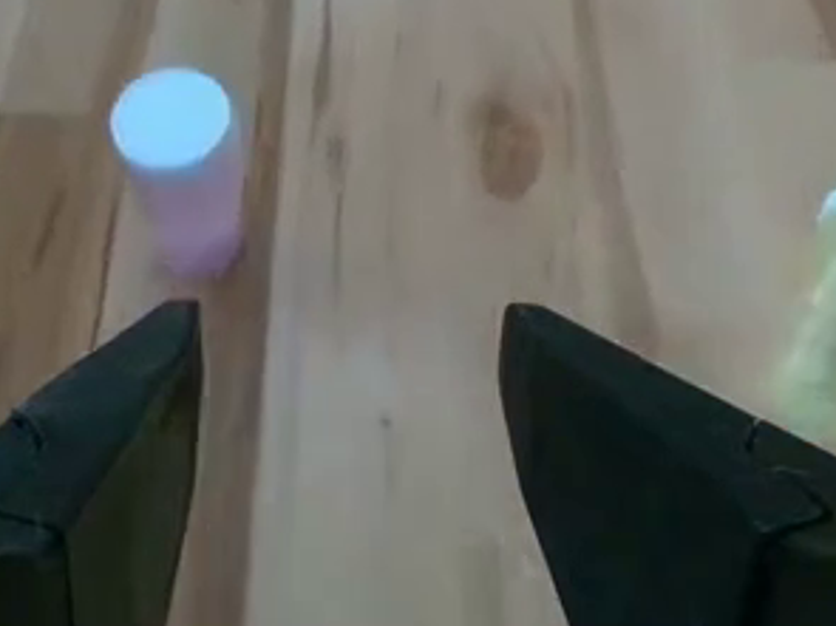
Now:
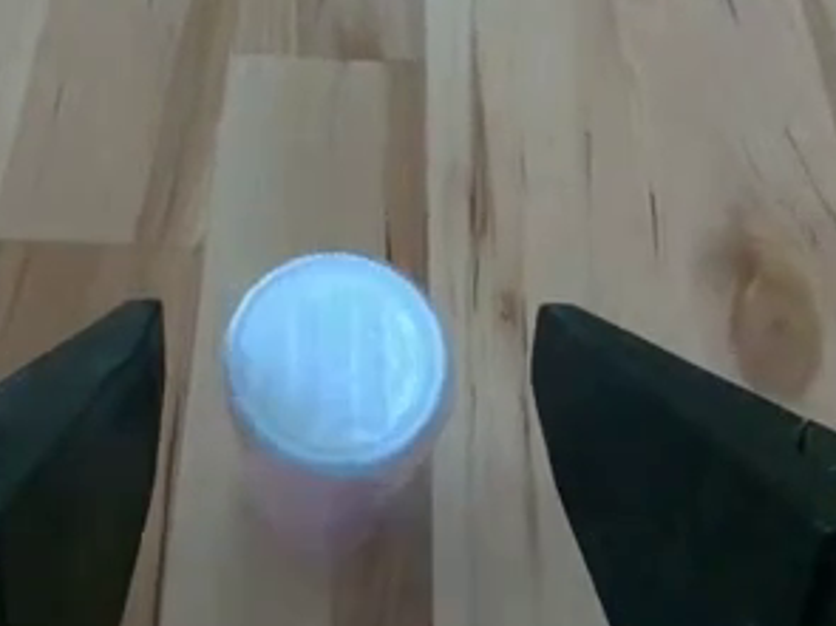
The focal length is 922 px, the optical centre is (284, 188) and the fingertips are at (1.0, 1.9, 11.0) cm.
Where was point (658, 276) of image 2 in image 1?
[437, 129]
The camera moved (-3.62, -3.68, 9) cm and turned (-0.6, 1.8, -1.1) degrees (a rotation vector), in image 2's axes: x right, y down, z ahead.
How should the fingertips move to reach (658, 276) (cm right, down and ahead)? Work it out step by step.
Same point in image 1: (437, 129)
Lens distortion: small
Corrected for the turn = (437, 129) rotated by (0.6, -1.8, 1.1) degrees = (409, 122)
Parallax in x = 409 − 658 = -249 px
Pixels from centre = 409 − 284 = 125 px
Depth = (focal length × move right − pixels from centre × move ahead) ÷ parallax = (922 × (-3.62) − 125 × 9) ÷ (-249) = (-3337.64 − 1125) ÷ (-249) = -4462.64 ÷ (-249) = 17.9 cm
Right of the camera = (x − centre x) × depth ÷ focal length = (658 − 284) × 17.9 ÷ 922 = 7.3 cm
Down from the camera = (y − centre y) × depth ÷ focal length = (276 − 188) × 17.9 ÷ 922 = 1.7 cm
Offset = (right, down, depth) − fingertips = (7.3, 1.7, 17.9) − (1.0, 1.9, 11.0) = (6.3, -0.2, 6.9) cm
Would the fingertips close on that exact spot? no
